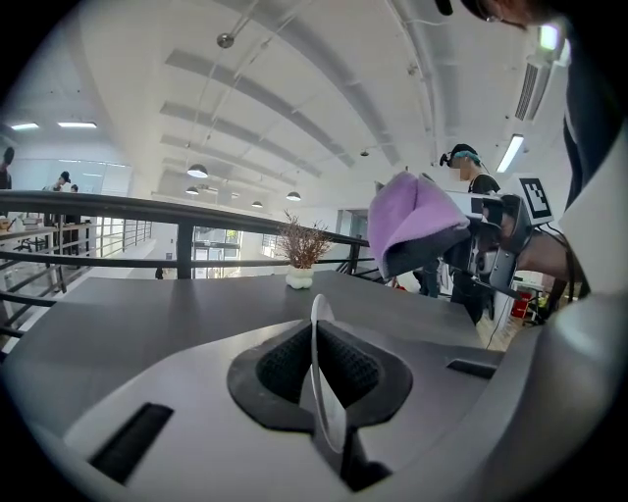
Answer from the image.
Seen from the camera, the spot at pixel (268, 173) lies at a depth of 567.2 centimeters.
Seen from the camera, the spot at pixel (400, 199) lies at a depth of 17.8 centimeters.
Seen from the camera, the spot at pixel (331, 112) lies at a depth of 261.4 centimeters.
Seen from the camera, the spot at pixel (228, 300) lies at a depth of 37.3 centimeters.
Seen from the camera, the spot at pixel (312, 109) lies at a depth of 260.2 centimeters.
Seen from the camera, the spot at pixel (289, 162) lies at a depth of 481.4 centimeters.
